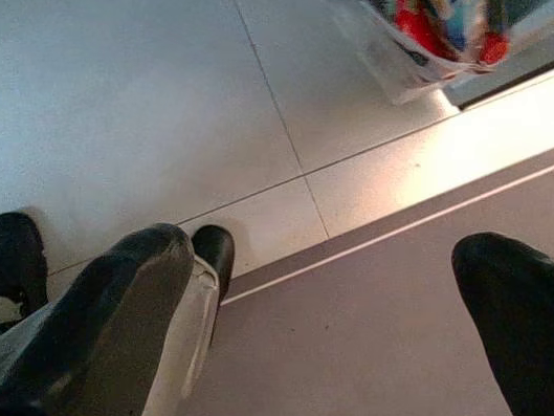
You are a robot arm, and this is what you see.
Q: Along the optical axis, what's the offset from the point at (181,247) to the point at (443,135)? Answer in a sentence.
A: Along the optical axis, the point at (443,135) lies beyond the point at (181,247) by 21.7 in.
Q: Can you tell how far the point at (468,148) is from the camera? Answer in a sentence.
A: Relative to the camera, the point at (468,148) sits at a depth of 25.6 in.
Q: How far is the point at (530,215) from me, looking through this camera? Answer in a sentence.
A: The picture puts the point at (530,215) at a depth of 25.1 in.
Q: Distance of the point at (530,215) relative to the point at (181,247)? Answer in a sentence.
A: The straight-line distance between the point at (181,247) and the point at (530,215) is 26.6 in.
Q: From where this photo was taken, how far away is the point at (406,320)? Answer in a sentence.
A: Relative to the camera, the point at (406,320) sits at a depth of 25.0 in.
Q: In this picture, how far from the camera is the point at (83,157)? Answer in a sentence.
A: The distance from the camera to the point at (83,157) is 25.0 in.
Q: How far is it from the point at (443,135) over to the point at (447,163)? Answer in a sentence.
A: Going straight from the point at (443,135) to the point at (447,163) covers 1.7 in.
